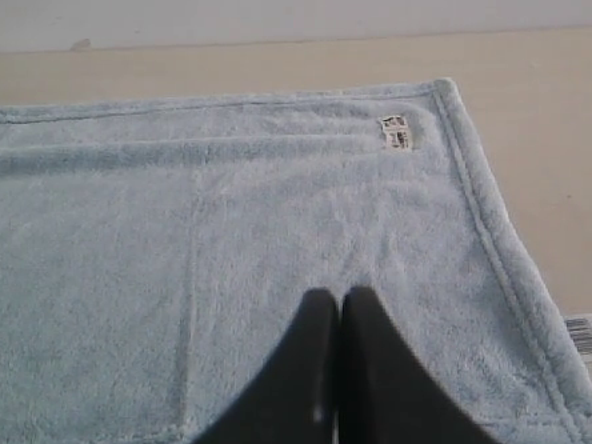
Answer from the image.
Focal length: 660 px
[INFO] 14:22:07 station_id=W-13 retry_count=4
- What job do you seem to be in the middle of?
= It looks like I'm about to handle or fold a cloth that is spread out flat.
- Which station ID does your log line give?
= W-13
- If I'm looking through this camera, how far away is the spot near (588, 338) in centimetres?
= 33.8
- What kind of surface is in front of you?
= It is a flat, plain beige surface, like a tabletop.
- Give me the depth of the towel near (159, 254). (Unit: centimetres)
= 41.3
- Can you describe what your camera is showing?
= A light blue-grey towel with a small patterned tag near one corner lies spread out on a beige surface, with the dark gripper fingers at the bottom of the view.
